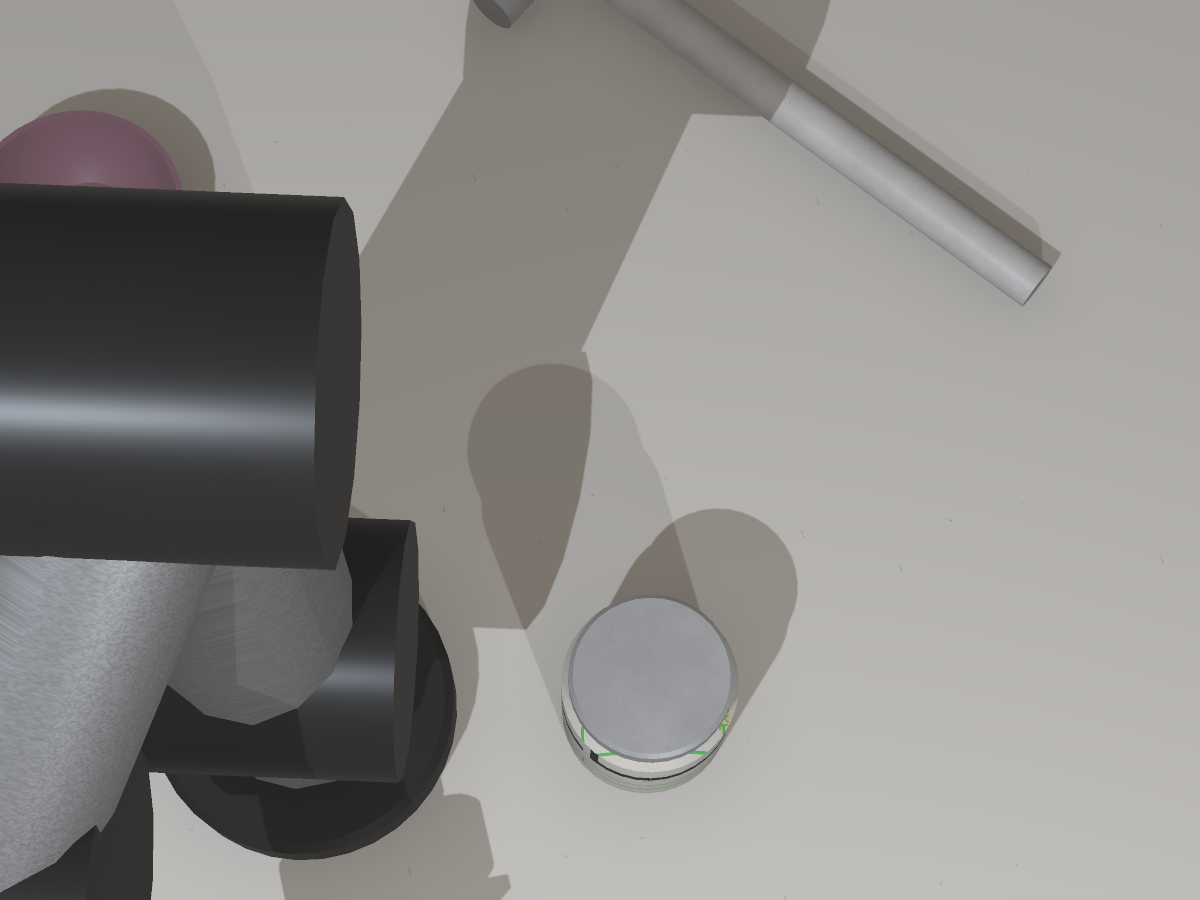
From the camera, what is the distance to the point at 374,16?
1170 millimetres

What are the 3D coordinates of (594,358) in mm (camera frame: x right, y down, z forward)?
(-3, -46, 1117)

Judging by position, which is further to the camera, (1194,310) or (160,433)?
(1194,310)

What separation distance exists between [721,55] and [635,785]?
14.97 inches

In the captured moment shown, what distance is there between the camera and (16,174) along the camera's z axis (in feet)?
3.68

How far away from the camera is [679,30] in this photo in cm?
114.4

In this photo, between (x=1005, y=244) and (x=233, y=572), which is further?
(x=1005, y=244)

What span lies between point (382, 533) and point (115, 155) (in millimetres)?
345

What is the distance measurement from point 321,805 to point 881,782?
0.27m

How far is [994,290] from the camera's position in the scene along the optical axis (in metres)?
1.13

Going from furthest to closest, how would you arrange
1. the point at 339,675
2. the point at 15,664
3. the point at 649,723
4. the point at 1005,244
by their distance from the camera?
the point at 1005,244 → the point at 649,723 → the point at 339,675 → the point at 15,664

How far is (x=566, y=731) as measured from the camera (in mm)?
1040

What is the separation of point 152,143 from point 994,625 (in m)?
0.48

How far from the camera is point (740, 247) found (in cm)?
113.5

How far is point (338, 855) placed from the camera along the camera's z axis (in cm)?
104.0

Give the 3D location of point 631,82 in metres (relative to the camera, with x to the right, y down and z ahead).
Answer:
(0.017, -0.194, 1.161)

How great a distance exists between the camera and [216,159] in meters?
1.15
